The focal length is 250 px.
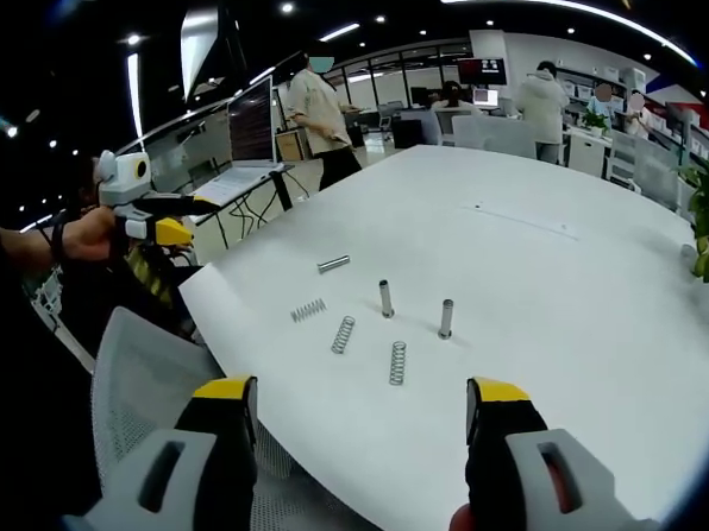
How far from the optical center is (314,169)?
4.04 meters

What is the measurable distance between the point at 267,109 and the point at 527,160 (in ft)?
3.13

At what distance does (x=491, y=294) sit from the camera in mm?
325

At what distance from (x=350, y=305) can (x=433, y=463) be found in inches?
9.59

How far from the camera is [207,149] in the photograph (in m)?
4.63

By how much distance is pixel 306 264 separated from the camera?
0.48 metres

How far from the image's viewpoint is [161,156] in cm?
396.5

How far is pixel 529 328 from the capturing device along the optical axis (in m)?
0.26

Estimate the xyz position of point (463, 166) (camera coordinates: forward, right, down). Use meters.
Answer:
(0.781, 0.381, -0.350)

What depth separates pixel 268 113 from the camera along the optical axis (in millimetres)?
503

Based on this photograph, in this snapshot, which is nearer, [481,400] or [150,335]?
[481,400]

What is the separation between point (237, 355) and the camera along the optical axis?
32.6cm

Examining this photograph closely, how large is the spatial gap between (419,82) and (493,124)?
16.995 feet

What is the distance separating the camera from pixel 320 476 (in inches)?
7.10

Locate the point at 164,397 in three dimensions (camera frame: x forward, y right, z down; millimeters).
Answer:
(203, -225, 153)

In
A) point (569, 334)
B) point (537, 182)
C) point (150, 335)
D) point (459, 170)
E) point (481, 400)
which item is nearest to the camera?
point (481, 400)

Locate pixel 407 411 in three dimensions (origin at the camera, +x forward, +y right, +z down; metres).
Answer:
(0.225, 0.055, 0.151)

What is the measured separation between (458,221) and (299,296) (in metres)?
0.35

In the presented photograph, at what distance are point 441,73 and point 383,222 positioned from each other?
619.2 cm

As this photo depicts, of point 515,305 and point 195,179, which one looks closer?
point 515,305

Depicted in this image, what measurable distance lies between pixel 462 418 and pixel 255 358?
27.5cm

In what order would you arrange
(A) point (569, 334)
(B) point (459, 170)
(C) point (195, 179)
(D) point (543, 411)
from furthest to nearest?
(C) point (195, 179) → (B) point (459, 170) → (A) point (569, 334) → (D) point (543, 411)

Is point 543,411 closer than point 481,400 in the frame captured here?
No
